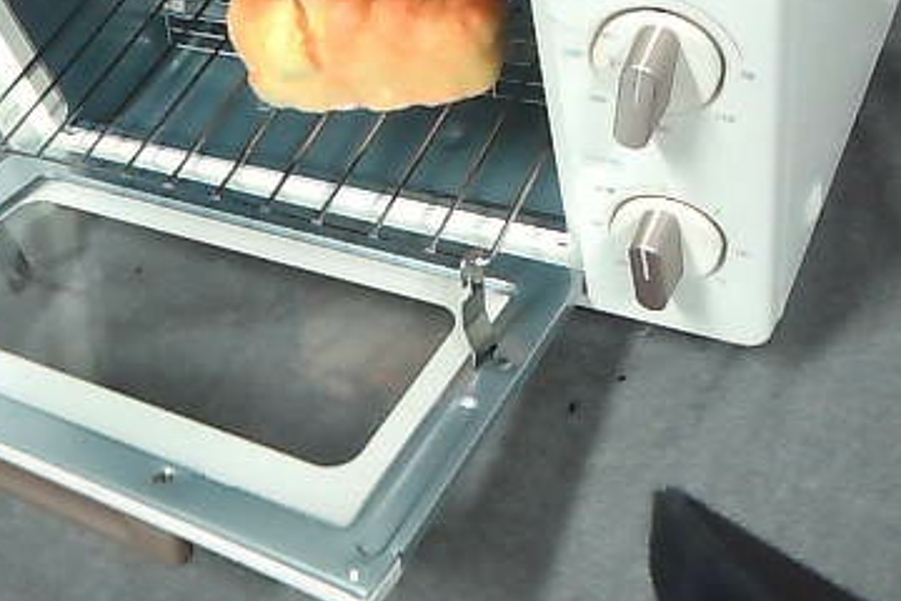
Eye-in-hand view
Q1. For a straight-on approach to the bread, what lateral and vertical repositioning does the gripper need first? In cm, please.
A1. right by 1.7; up by 0.1

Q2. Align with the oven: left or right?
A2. left

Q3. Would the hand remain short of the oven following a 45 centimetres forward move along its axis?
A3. No

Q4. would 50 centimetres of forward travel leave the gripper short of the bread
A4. No

